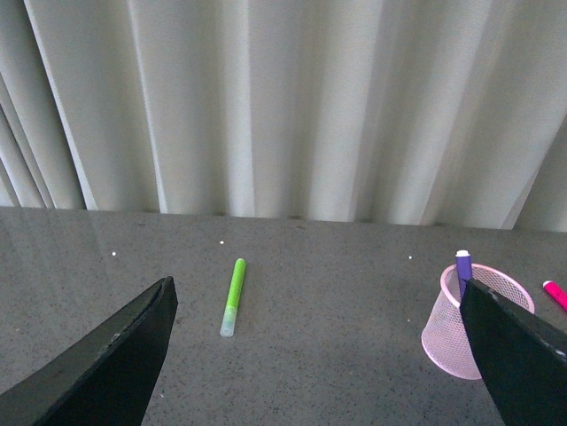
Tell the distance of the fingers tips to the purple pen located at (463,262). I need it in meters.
approx 0.338 meters
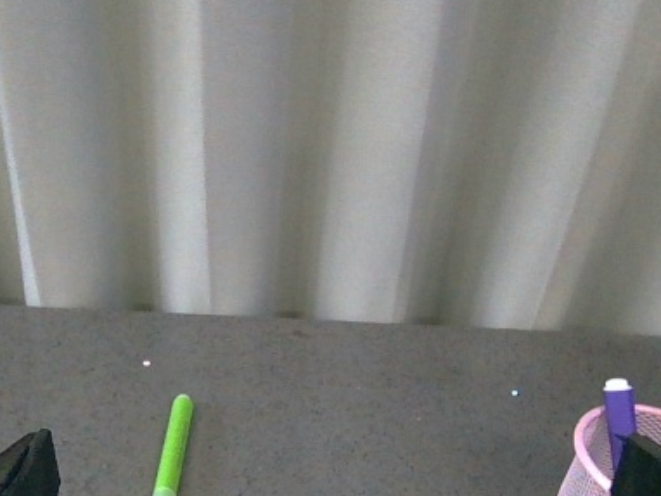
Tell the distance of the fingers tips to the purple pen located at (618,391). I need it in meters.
approx 0.338 meters
